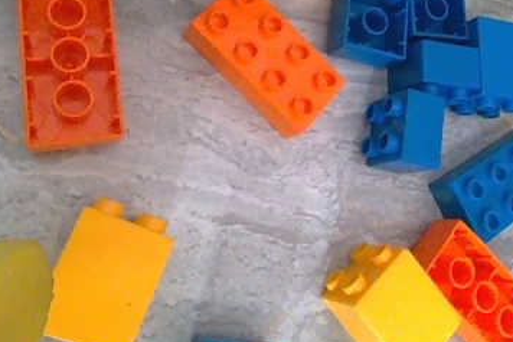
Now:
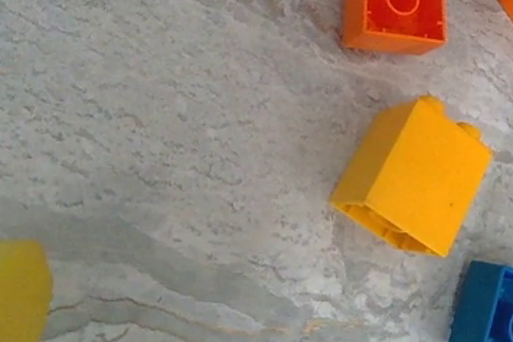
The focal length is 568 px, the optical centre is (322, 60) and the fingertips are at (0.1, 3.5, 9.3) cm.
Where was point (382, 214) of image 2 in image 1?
[50, 334]
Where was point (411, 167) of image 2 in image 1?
[81, 279]
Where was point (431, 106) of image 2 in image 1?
[100, 210]
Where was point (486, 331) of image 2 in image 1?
out of view
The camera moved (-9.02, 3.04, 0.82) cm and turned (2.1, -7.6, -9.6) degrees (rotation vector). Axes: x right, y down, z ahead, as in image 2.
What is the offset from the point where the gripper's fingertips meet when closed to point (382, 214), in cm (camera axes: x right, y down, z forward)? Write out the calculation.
In image 1: (50, 334)
Lens distortion: small
With the camera's turn undone = (50, 334) rotated by (-2.1, 7.6, 9.6) degrees = (93, 302)
Parallax in x = 93 - 382 = -289 px
Pixels from centre = 93 - 322 = -229 px
Depth = (focal length * move right - pixels from centre * move ahead) / parallax = (568 * (-9.02) - (-229) * 0.82) / (-289) = (-5123.36 - (-187.78)) / (-289) = -4935.58 / (-289) = 17.1 cm
Right of the camera = (x - centre x) * depth / focal length = (382 - 322) * 17.1 / 568 = 1.8 cm
Down from the camera = (y - centre y) * depth / focal length = (214 - 60) * 17.1 / 568 = 4.6 cm
Offset = (right, down, depth) - fingertips = (1.8, 4.6, 17.1) - (0.1, 3.5, 9.3) = (1.7, 1.1, 7.8) cm
Between the fingers? no
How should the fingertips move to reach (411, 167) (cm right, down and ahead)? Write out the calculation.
In image 1: (81, 279)
Lens distortion: small
With the camera's turn undone = (81, 279) rotated by (-2.1, 7.6, 9.6) degrees = (130, 256)
Parallax in x = 130 - 411 = -281 px
Pixels from centre = 130 - 322 = -192 px
Depth = (focal length * move right - pixels from centre * move ahead) / parallax = (568 * (-9.02) - (-192) * 0.82) / (-281) = (-5123.36 - (-157.44)) / (-281) = -4965.92 / (-281) = 17.7 cm
Right of the camera = (x - centre x) * depth / focal length = (411 - 322) * 17.7 / 568 = 2.8 cm
Down from the camera = (y - centre y) * depth / focal length = (167 - 60) * 17.7 / 568 = 3.3 cm
Offset = (right, down, depth) - fingertips = (2.8, 3.3, 17.7) - (0.1, 3.5, 9.3) = (2.7, -0.2, 8.4) cm
Between the fingers? no
